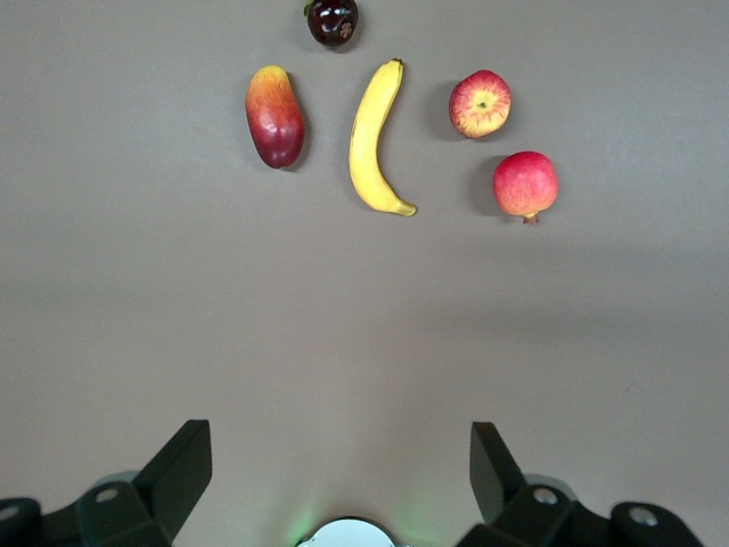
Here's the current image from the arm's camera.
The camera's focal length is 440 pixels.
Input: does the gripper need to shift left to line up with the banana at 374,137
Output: No.
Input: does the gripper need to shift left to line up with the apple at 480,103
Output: No.
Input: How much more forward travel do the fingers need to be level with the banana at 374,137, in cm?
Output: 39.9 centimetres.
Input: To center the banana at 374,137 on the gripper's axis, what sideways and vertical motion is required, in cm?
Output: Right by 1.7 centimetres, up by 20.2 centimetres.
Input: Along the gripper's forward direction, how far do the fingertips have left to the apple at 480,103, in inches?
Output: 14.1 inches.
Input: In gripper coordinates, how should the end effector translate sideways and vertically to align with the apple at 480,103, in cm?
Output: Right by 13.7 centimetres, up by 23.1 centimetres.
